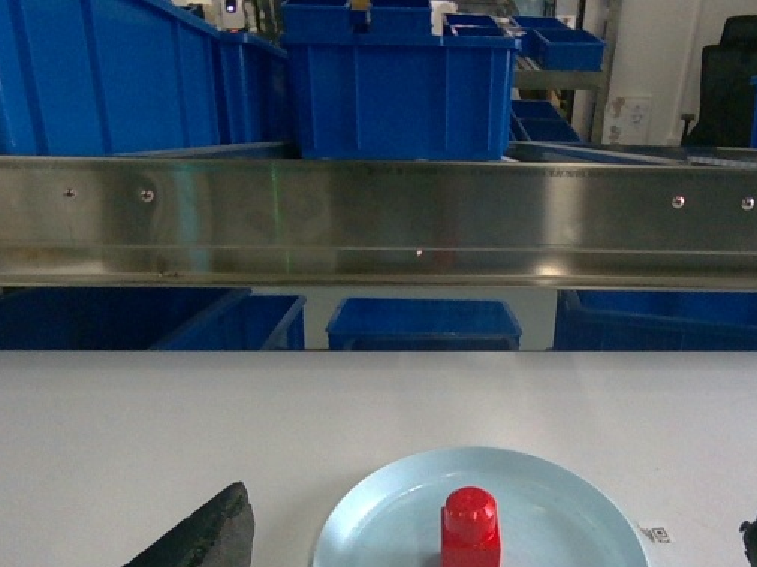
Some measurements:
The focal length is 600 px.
Suppose a light puff of air blows the small printed tag at (657,530) slightly toward the camera's left. Do the small printed tag at (657,530) and the red block at (470,543) end up closer together or further apart? Return JSON.
Answer: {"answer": "closer together"}
In a photo editor, should I drag the red block at (470,543) left or right to bring it horizontally closer to the small printed tag at (657,530)? Return JSON.
Answer: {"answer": "right"}
